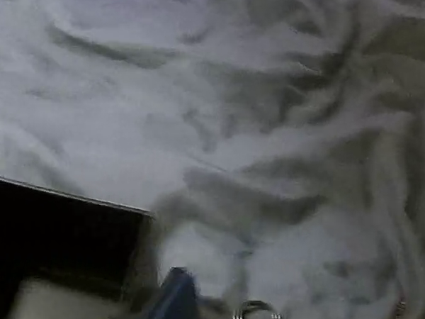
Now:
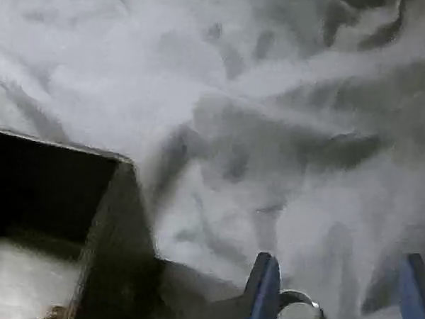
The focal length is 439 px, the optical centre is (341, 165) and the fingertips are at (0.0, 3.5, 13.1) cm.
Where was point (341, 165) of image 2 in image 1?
[293, 218]
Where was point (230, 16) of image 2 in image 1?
[202, 101]
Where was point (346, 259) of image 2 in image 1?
[296, 288]
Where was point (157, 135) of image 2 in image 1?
[157, 197]
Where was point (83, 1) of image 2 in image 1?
[78, 82]
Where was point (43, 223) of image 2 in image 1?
[70, 265]
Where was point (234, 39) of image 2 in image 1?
[206, 120]
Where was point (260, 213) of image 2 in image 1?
[234, 256]
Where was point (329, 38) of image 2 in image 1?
[282, 116]
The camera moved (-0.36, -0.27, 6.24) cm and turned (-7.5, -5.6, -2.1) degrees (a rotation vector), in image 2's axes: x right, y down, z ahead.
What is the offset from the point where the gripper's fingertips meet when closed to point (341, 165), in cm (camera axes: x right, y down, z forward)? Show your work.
In image 1: (293, 218)
Lens distortion: small
Without the rotation = (293, 218) rotated by (7.5, 5.6, 2.1) degrees = (335, 159)
Parallax in x = 335 − 341 = -6 px, too small to triangulate
Estimated depth ≈ 18.3 cm
Right of the camera = (x − centre x) × depth ÷ focal length = (341 − 341) × 18.3 ÷ 439 = 0.0 cm
Down from the camera = (y − centre y) × depth ÷ focal length = (165 − 165) × 18.3 ÷ 439 = 0.0 cm
Offset = (right, down, depth) − fingertips = (0.0, 0.0, 18.3) − (0.0, 3.5, 13.1) = (0.0, -3.5, 5.2) cm
Is that point where the fingertips would close? no
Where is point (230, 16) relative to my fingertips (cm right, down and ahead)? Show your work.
In image 1: (202, 101)
Lens distortion: too large to triangulate
Estimated depth ≈ 24.3 cm
Right of the camera ≈ -6.6 cm
Down from the camera ≈ -8.8 cm
Offset = (right, down, depth) − fingertips = (-6.6, -8.8, 24.3) − (0.0, 3.5, 13.1) = (-6.6, -12.3, 11.2) cm
Is that point where the fingertips would close? no
